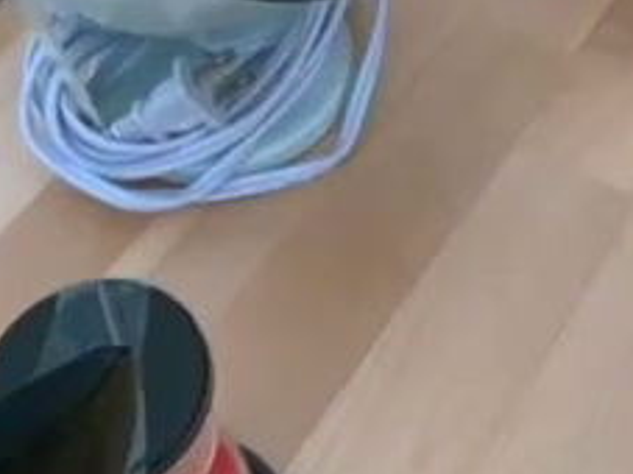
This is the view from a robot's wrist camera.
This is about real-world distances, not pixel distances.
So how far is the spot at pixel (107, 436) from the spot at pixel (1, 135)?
0.287m.
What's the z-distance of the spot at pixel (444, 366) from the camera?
0.277m.
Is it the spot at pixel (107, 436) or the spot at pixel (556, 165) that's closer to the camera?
The spot at pixel (107, 436).
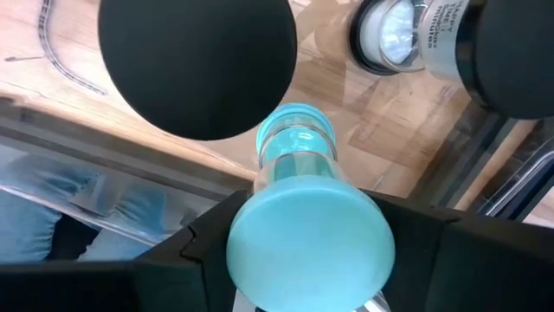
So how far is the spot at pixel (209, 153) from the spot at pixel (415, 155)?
0.144m.
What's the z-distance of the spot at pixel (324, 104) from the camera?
0.180m.
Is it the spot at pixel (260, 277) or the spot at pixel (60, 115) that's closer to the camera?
The spot at pixel (260, 277).
